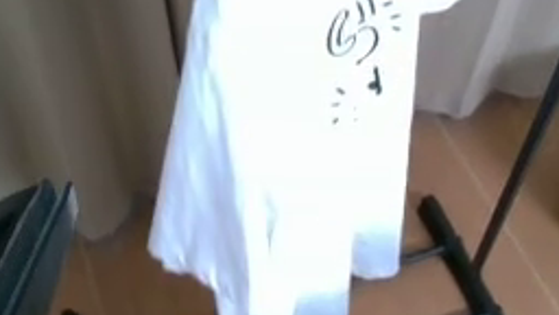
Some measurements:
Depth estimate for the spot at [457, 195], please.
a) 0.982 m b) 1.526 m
b) 1.526 m
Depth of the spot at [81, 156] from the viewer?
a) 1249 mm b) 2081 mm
a) 1249 mm
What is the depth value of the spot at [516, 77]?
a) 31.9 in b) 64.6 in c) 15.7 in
b) 64.6 in
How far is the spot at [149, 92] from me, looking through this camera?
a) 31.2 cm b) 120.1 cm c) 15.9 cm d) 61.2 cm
b) 120.1 cm
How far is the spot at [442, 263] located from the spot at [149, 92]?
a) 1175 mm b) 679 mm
b) 679 mm
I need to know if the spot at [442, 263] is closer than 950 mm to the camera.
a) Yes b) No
b) No
